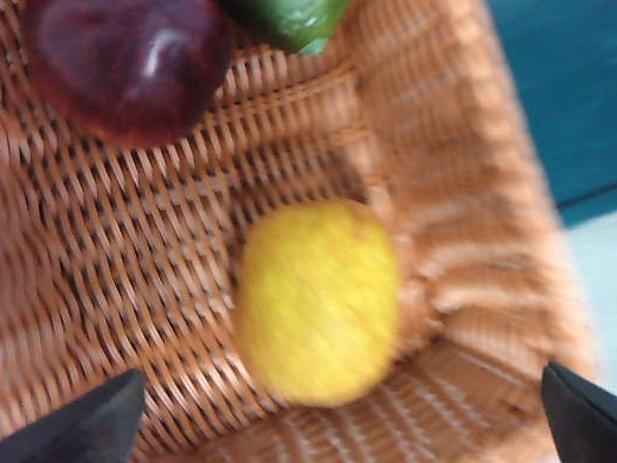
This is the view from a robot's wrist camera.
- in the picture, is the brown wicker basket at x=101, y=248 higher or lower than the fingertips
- In the picture, the brown wicker basket at x=101, y=248 appears higher than the fingertips.
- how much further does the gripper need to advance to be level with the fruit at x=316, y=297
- Depth-wise, along the approach, the fruit at x=316, y=297 lies in front of the fingers by 47 mm.
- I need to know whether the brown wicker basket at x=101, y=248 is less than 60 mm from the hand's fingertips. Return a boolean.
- false
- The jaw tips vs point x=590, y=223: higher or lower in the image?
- The jaw tips are lower in the image.
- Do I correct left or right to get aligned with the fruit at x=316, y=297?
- The fruit at x=316, y=297 lies to the gripper's left.
